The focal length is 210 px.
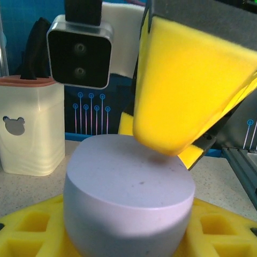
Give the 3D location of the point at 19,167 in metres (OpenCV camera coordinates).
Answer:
(-0.237, 0.085, 0.447)

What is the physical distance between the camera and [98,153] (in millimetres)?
67

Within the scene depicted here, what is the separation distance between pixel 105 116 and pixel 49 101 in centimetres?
27.7

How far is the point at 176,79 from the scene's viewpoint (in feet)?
0.188

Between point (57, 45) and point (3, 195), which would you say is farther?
point (3, 195)

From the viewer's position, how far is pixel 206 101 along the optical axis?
2.21 inches

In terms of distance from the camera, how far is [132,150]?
0.240 ft

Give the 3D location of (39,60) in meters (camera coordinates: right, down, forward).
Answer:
(-0.190, -0.144, 0.437)

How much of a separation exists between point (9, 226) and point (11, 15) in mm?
741

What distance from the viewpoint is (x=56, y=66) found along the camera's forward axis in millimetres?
142

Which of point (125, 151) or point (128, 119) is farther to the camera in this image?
point (128, 119)

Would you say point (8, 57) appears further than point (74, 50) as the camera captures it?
Yes

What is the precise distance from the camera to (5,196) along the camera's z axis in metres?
0.387

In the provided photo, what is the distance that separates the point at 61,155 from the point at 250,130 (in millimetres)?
540

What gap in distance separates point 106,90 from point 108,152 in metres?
0.597

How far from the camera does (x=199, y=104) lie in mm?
57

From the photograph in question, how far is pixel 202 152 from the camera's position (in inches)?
5.24
